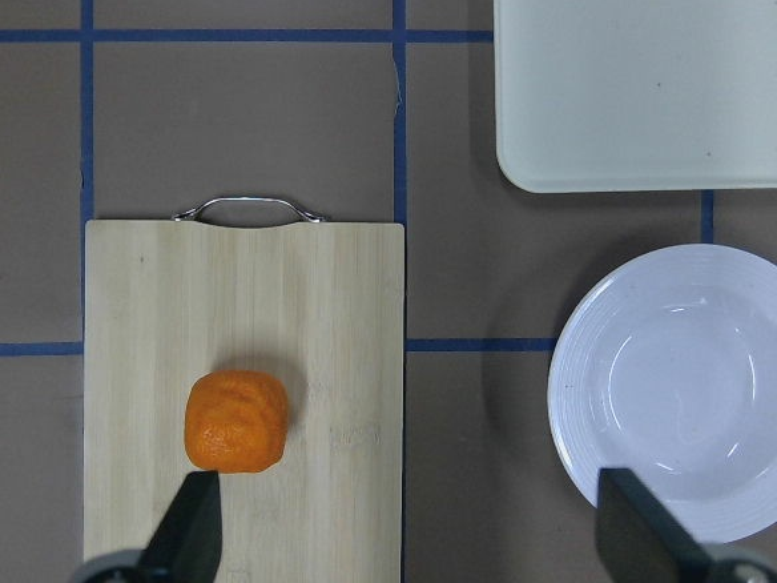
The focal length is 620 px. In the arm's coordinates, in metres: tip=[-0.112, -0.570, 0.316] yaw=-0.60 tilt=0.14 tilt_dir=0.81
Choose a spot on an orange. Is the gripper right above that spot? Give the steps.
Orange: pixel (236, 421)
Where the gripper would land: (366, 350)
Error right in the picture ≈ -0.088 m
Error up in the picture ≈ -0.036 m
Picture right, in the arm's axes = (cos(yaw), sin(yaw)) = (cos(-0.60), sin(-0.60)) = (0.825, -0.565)
Picture up, in the arm's axes = (-sin(yaw), cos(yaw)) = (0.565, 0.825)
Move = error right · picture right + error up · picture up = -0.088 · (0.825, -0.565) + (-0.036) · (0.565, 0.825) = (-0.093, 0.020) m
New position = tip + move = (-0.112, -0.570) + (-0.093, 0.020) = (-0.205, -0.550) m
Length of the move = √((-0.093)² + 0.020²) = 0.095 m
Lined up (within 0.02 m)? 0.095 ≥ 0.02, so no
